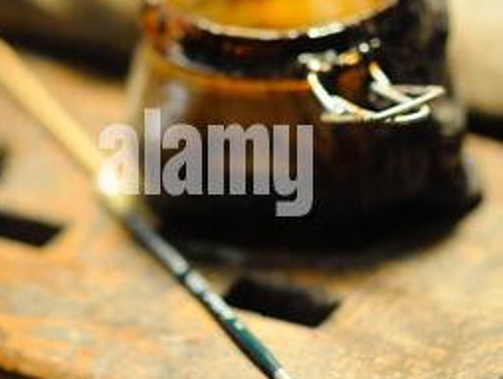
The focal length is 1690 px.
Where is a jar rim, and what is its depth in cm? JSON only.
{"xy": [278, 36], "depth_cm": 47.4}
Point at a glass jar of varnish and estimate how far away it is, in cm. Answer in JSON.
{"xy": [303, 70], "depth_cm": 47.5}
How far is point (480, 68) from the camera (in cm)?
55.6
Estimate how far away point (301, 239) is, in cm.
50.9
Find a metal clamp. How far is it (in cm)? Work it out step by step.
Pixel: (379, 84)
Edge pixels: (307, 76), (430, 110)
Size in the image = √((430 - 307)² + (110 - 76)²) = 128 px
Real size ≈ 3.5 cm
Depth = focal length · real size / size in the image = 1690 · 3.5 / 128 = 46.2 cm
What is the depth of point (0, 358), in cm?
47.8
